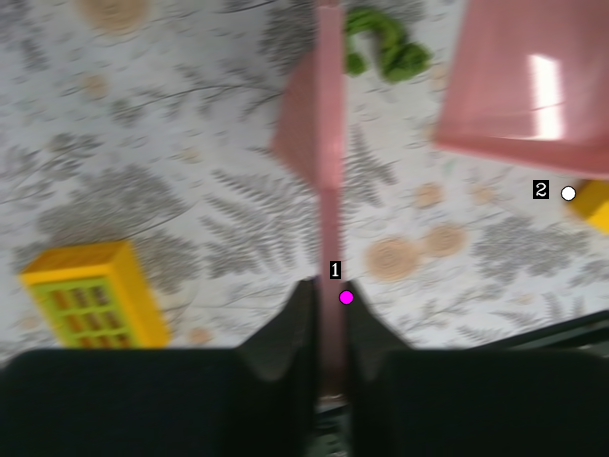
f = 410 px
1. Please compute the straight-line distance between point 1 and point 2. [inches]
9.1 inches
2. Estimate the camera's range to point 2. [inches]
10.5 inches
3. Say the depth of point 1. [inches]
4.6 inches
